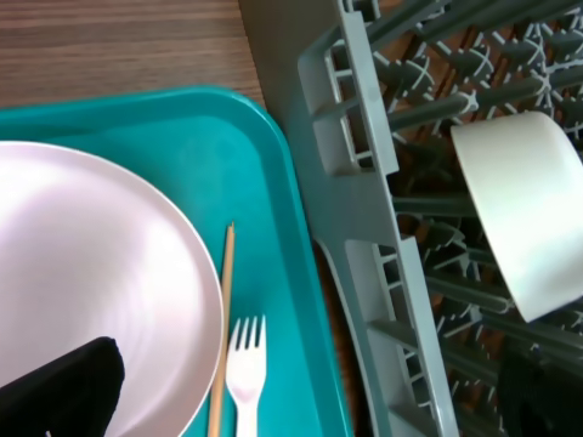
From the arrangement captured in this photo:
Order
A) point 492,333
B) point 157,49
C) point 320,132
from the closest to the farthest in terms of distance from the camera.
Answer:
1. point 320,132
2. point 157,49
3. point 492,333

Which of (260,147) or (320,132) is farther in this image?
(260,147)

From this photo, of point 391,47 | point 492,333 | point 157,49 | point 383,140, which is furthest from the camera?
point 492,333

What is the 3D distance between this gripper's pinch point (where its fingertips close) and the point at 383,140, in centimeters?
10.1

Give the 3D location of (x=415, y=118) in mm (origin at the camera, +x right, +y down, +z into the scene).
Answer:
(69, -55, 214)

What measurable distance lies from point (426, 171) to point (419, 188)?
12 mm

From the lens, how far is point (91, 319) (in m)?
0.21

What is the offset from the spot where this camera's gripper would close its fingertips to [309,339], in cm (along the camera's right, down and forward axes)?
(0.8, 4.5, 16.2)

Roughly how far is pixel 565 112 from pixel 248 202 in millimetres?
274

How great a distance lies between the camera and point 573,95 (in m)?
0.32

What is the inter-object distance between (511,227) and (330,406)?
16.8 cm

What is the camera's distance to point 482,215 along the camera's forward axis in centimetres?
17.4

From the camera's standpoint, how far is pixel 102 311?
217 millimetres

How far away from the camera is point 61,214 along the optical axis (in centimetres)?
20.9

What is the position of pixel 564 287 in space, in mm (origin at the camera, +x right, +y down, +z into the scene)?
(129, 33, 179)

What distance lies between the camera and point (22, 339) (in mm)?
205

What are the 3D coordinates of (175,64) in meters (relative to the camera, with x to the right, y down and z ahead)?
(-0.067, -0.089, 0.232)

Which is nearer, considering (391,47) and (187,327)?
(187,327)

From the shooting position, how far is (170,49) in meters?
0.23

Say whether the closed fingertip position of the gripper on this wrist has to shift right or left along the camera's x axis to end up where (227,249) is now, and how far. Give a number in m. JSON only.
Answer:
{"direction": "left", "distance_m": 0.042}

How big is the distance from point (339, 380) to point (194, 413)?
93 millimetres

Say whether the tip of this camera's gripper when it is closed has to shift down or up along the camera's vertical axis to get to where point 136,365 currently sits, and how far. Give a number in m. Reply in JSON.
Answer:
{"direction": "down", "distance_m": 0.048}

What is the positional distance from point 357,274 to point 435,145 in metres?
0.11

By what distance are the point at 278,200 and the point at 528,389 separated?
18.3 centimetres

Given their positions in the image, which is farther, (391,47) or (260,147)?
(391,47)

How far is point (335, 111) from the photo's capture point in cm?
18.7

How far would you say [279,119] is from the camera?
0.781ft
